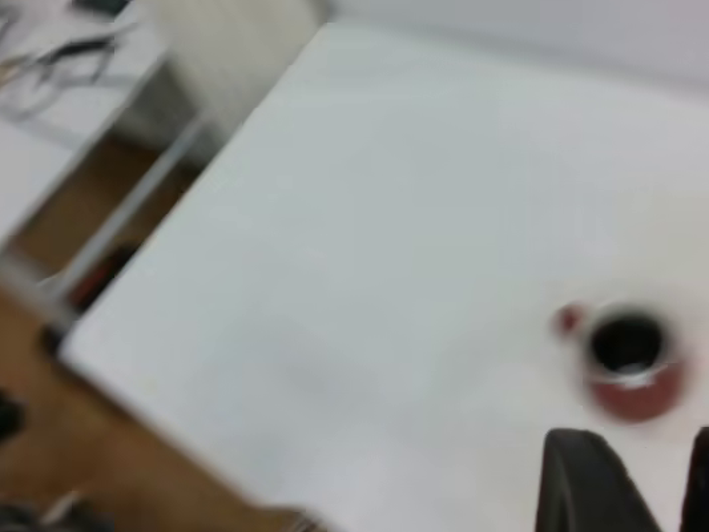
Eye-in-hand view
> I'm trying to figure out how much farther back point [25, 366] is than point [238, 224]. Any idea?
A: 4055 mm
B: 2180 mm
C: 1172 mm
C: 1172 mm
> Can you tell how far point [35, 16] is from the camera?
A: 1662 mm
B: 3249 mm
A: 1662 mm
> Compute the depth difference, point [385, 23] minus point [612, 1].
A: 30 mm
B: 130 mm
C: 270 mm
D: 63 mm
C: 270 mm
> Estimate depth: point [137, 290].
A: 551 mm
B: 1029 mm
B: 1029 mm
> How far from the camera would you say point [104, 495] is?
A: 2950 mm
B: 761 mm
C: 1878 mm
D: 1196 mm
C: 1878 mm
